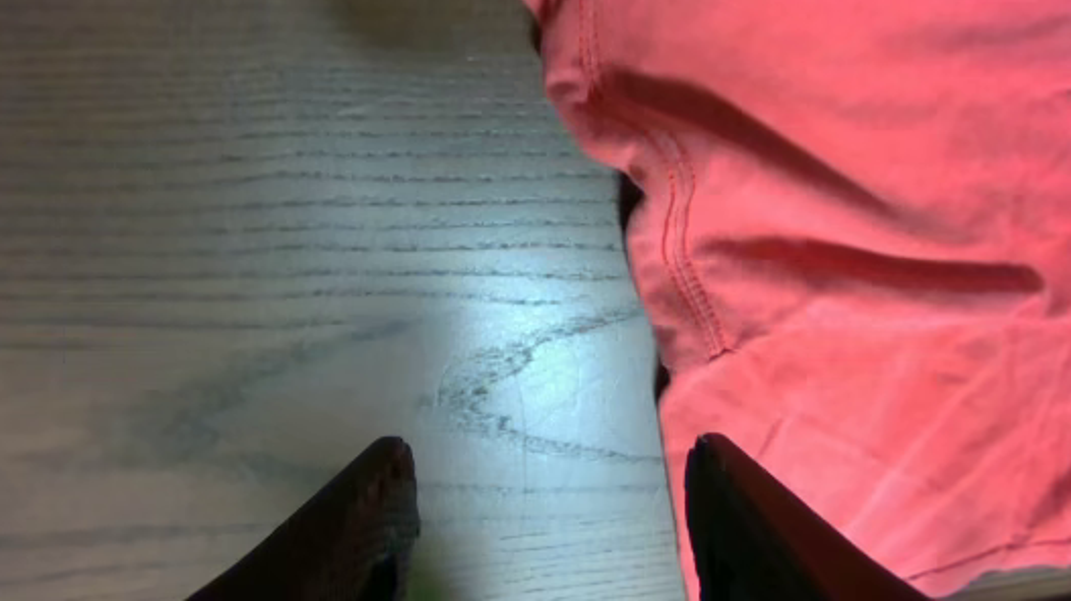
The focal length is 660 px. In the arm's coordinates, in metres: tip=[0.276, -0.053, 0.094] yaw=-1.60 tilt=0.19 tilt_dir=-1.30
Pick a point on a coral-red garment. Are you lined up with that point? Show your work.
Coral-red garment: at (868, 53)
Where the gripper would land: (482, 209)
Offset right in the image ≈ 0.114 m
Offset up in the image ≈ 0.043 m
Image right, in the arm's axes = (cos(yaw), sin(yaw)) = (cos(-1.60), sin(-1.60)) = (-0.029, -1.000)
Image up, in the arm's axes = (-sin(yaw), cos(yaw)) = (1.000, -0.029)
Move = offset right × image right + offset up × image up = 0.114 × (-0.029, -1.000) + 0.043 × (1.000, -0.029) = (0.040, -0.115) m
Target = tip + move = (0.276, -0.053) + (0.040, -0.115) = (0.316, -0.168) m
Distance to move = √(0.040² + (-0.115)²) = 0.122 m
Lined up (within 0.02 m)? 0.122 ≥ 0.02, so no
